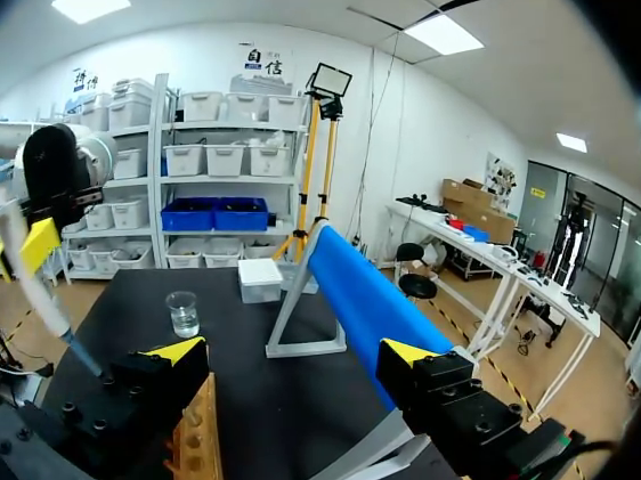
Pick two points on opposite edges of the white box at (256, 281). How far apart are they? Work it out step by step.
True size ~ 10.9 cm
Edge pixels: (239, 283), (282, 278)
Size in the image = sqrt((282 - 239)**2 + (283 - 278)**2) = 43 px
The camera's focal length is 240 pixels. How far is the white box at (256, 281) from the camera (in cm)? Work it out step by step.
Depth = focal length * true size / size in the image = 240 * 10.9 / 43 = 60.8 cm
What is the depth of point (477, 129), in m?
2.54
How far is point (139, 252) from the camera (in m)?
1.85
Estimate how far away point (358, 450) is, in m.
0.14
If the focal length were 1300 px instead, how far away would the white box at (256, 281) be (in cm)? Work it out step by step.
Depth = focal length * true size / size in the image = 1300 * 10.9 / 43 = 329.5 cm
